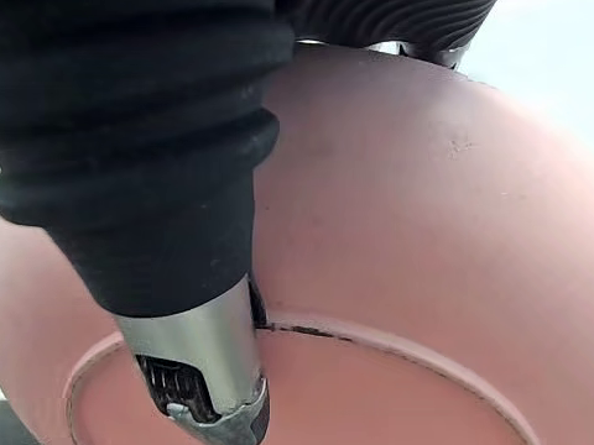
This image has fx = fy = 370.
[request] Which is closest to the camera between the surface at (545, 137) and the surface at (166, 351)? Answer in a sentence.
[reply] Of the surface at (545, 137) and the surface at (166, 351), the lower depth value goes to the surface at (166, 351).
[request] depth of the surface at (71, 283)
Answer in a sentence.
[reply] Looking through the camera, the surface at (71, 283) is about 0.098 m away.
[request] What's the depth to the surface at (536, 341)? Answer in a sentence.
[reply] Relative to the camera, the surface at (536, 341) sits at a depth of 0.085 m.
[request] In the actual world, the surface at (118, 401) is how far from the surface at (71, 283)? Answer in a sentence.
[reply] The real-world distance between the surface at (118, 401) and the surface at (71, 283) is approximately 0.048 m.
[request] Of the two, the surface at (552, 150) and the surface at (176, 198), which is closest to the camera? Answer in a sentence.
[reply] Comparing the surface at (552, 150) and the surface at (176, 198), the smaller distance from the camera belongs to the surface at (176, 198).
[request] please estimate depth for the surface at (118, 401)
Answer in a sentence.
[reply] Looking through the camera, the surface at (118, 401) is about 0.120 m away.
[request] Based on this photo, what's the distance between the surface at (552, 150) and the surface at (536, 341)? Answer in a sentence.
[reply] A straight line from the surface at (552, 150) to the surface at (536, 341) would be 0.044 m long.
